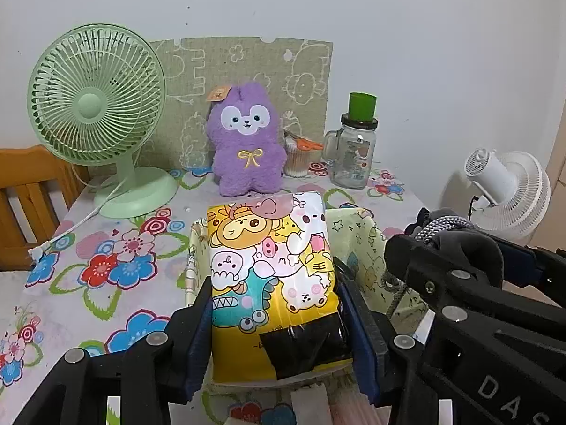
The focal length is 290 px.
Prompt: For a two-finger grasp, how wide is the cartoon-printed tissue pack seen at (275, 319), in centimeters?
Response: Something like 4.5 cm.

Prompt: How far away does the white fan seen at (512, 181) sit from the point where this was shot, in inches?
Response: Depth: 23.3 in.

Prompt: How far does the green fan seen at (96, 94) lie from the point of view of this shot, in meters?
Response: I'd estimate 0.299 m.

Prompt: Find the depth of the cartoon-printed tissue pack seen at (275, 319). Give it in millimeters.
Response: Approximately 95 mm.

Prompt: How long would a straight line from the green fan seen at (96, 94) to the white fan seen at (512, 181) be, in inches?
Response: About 36.5 in.

